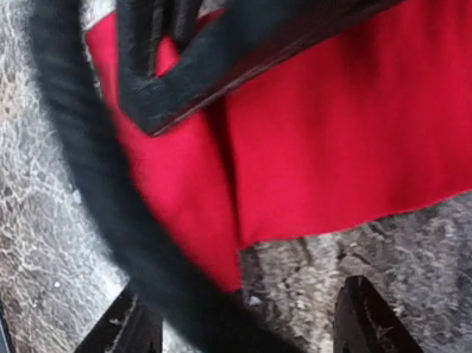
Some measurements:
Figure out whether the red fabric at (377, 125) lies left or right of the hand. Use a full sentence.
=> With the gripper as reference, the red fabric at (377, 125) sits to the right.
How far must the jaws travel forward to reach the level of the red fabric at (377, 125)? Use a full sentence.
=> Along where the gripper points, the separation between its tips and the red fabric at (377, 125) is 61 millimetres.
